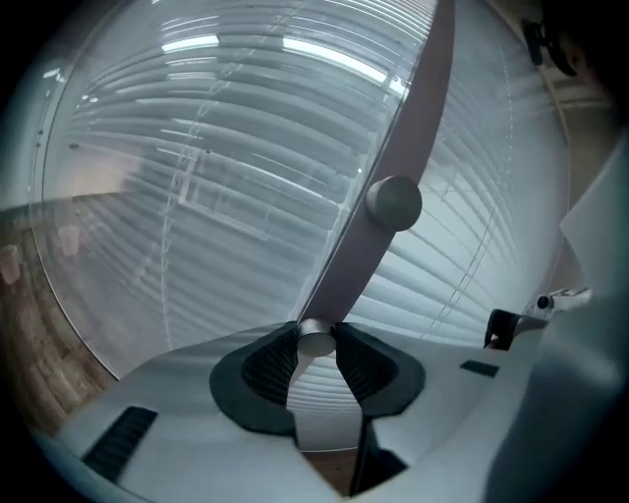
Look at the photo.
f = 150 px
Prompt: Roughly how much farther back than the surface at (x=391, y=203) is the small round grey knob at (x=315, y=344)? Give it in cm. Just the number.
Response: 2.6

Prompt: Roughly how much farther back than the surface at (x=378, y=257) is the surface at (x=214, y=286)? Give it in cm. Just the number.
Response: 4.3

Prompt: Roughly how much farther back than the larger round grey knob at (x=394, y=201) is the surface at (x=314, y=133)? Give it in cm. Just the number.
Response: 3.1

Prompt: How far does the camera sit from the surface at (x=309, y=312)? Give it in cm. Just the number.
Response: 10.3

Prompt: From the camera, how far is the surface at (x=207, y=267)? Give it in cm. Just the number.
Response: 12.9

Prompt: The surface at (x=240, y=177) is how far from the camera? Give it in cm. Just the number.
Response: 10.9

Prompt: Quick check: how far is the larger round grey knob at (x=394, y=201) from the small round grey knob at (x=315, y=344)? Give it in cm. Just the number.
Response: 10.6

